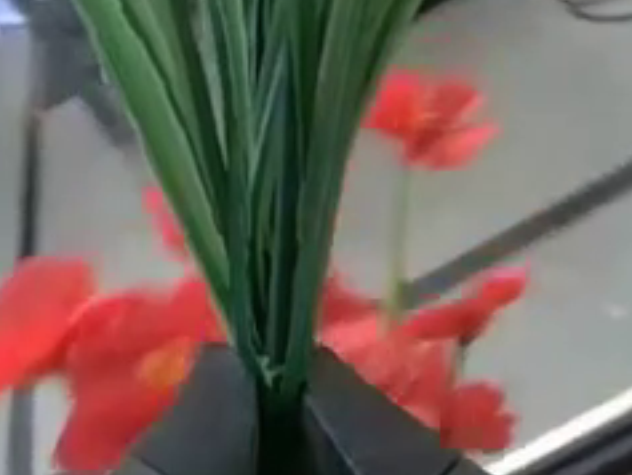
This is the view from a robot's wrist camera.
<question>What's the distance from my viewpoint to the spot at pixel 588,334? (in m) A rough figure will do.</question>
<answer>1.6 m</answer>
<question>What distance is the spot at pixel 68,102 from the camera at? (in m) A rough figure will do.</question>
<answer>3.3 m</answer>
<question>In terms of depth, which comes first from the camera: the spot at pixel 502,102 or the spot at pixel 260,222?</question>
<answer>the spot at pixel 260,222</answer>
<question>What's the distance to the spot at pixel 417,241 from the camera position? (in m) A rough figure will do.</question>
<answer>1.9 m</answer>
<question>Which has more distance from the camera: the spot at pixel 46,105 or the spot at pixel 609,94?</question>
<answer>the spot at pixel 46,105</answer>
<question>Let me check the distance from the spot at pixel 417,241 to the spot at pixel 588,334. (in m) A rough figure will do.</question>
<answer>0.5 m</answer>
